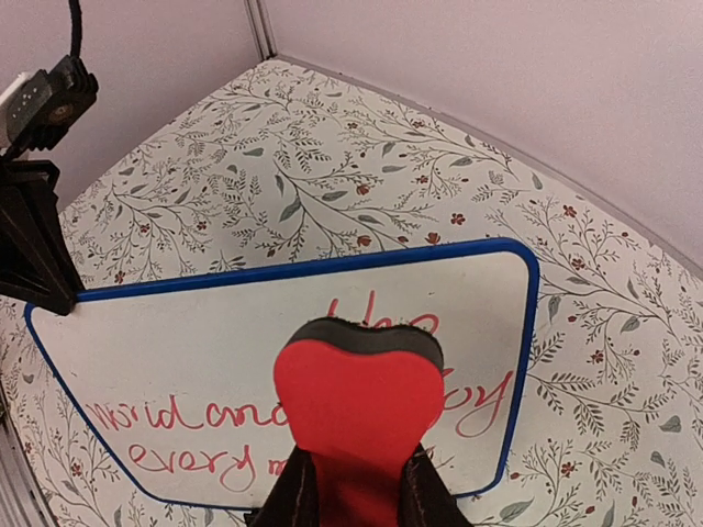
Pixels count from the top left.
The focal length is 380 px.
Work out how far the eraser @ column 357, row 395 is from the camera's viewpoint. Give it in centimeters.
7.7 cm
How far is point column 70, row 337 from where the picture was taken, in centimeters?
17.6 cm
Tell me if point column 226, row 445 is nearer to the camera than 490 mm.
yep
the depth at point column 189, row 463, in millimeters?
218 mm
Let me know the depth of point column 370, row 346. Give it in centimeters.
7.9 cm
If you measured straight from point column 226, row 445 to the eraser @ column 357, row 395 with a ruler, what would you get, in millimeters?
175 mm
